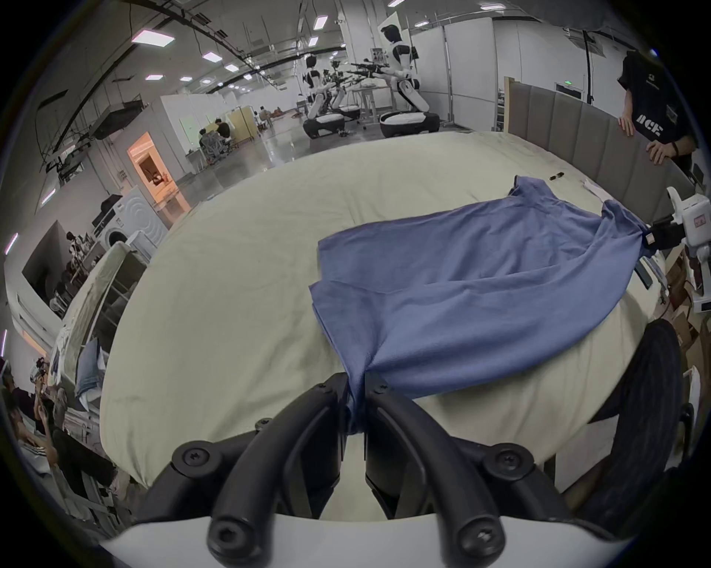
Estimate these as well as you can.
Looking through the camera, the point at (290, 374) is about 9.9 in away.
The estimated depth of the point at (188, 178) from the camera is 185.4 in.
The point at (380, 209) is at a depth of 17.6 in.
